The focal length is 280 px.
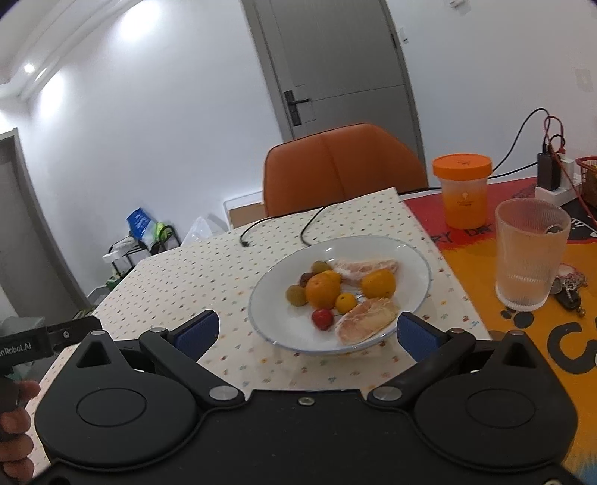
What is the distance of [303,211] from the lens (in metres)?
0.65

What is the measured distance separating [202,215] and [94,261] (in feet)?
4.54

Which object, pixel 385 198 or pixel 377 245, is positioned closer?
pixel 377 245

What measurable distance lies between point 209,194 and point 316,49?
1.22 m

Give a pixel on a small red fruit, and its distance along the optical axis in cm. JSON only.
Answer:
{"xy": [323, 318], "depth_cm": 28.5}

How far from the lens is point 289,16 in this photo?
129.5cm

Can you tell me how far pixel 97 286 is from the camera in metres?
2.28

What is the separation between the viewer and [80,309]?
212.9 centimetres

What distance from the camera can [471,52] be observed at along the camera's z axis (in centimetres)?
72.4

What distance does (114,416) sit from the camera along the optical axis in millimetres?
40

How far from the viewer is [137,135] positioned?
1650 millimetres

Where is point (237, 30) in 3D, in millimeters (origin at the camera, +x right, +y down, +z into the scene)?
(-446, -1380, 1339)

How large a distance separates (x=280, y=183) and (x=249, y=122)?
116.3 centimetres

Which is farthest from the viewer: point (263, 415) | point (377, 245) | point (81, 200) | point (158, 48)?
point (81, 200)

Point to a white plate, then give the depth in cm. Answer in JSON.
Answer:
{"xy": [407, 257], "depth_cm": 32.2}

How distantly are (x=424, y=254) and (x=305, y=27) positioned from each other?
5.531ft

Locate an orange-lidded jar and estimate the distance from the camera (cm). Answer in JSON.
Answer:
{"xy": [462, 190], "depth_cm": 37.1}

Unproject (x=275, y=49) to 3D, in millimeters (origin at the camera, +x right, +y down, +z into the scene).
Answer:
(-193, -1223, 1408)

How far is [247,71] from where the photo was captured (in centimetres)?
147.8

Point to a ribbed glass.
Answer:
[529,257]

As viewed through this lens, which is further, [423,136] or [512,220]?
[423,136]
